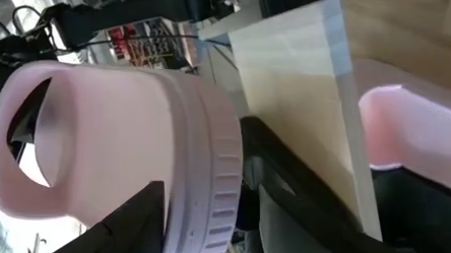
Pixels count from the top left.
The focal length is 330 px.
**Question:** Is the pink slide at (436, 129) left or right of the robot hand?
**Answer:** right

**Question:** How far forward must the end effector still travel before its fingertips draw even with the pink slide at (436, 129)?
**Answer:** Around 0.178 meters to go.

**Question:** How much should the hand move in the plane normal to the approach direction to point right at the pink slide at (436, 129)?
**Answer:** You'd move 0.208 meters to the right and 0.033 meters down.

